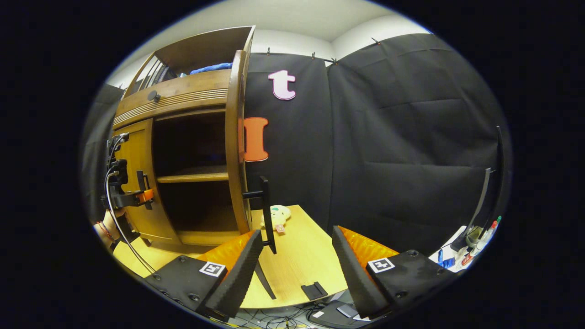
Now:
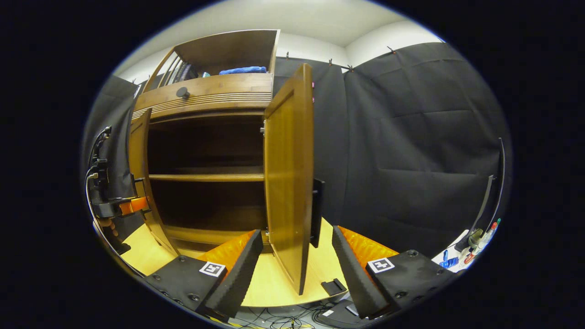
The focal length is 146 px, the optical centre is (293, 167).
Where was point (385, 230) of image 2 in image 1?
[375, 227]
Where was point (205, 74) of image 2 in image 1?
[182, 74]
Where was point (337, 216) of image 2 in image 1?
[326, 214]
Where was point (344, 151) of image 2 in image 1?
[329, 146]
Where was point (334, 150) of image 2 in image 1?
[318, 145]
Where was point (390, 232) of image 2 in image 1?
[381, 229]
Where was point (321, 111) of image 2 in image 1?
[303, 105]
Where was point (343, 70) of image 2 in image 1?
[326, 63]
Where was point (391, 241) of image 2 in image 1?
[383, 239]
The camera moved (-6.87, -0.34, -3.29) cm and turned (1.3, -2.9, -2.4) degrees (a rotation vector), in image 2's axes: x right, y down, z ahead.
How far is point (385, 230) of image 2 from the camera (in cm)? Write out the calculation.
Match in image 1: (375, 227)
Lens distortion: too large to triangulate
Depth: about 76.4 cm
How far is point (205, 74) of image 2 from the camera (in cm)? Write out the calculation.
Match in image 1: (182, 74)
Lens distortion: too large to triangulate
Depth: about 52.6 cm
